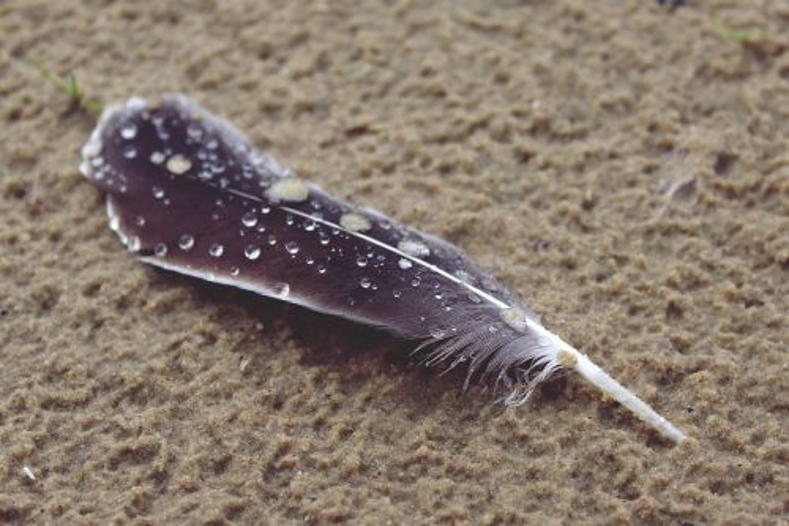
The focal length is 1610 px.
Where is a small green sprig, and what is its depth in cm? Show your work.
Position in the image: (70, 90)
Edges: (32, 62), (98, 112)
Size in pixels = √((98 − 32)² + (112 − 62)²) = 83 px
Actual size ≈ 1.2 cm
Distance = focal length × actual size ÷ size in pixels = 1610 × 1.2 ÷ 83 = 23.3 cm
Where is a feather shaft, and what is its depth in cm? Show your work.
Position in the image: (317, 247)
Edges: (90, 138), (682, 436)
Size in pixels = √((682 − 90)² + (436 − 138)²) = 663 px
Actual size ≈ 8.5 cm
Distance = focal length × actual size ÷ size in pixels = 1610 × 8.5 ÷ 663 = 20.6 cm
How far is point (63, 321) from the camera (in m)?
0.207
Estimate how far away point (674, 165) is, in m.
0.222
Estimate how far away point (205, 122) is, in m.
0.226
